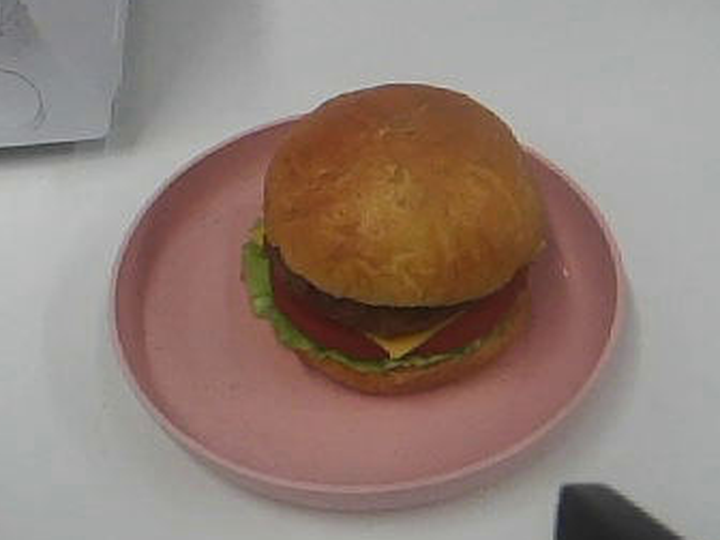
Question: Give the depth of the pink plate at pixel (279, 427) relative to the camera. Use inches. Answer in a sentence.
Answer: The estimated depth of the pink plate at pixel (279, 427) from the camera is 16.5 inches.

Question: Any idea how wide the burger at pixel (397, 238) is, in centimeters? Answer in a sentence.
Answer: A gripper closing on the burger at pixel (397, 238) needs an opening of about 10.0 centimeters.

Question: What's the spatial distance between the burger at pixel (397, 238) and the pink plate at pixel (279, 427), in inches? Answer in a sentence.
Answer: The actual distance between the burger at pixel (397, 238) and the pink plate at pixel (279, 427) is close to 3.8 inches.

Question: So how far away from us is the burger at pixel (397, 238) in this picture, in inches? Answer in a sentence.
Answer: From the viewpoint of this photo, the burger at pixel (397, 238) is 14.5 inches away.

